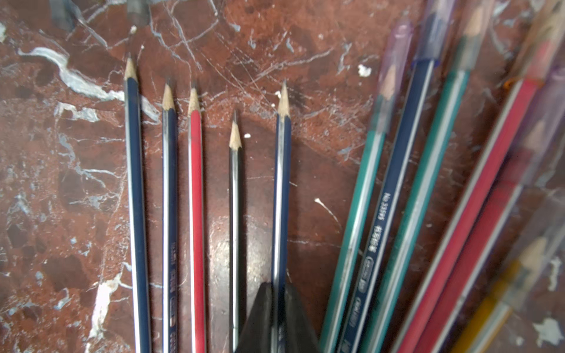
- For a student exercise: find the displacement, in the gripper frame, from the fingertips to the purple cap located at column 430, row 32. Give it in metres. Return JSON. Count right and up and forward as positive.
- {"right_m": 0.064, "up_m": 0.102, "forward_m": 0.038}
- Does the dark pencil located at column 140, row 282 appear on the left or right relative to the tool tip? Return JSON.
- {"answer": "left"}
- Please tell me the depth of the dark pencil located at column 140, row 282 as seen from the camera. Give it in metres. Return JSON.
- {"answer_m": 0.111}
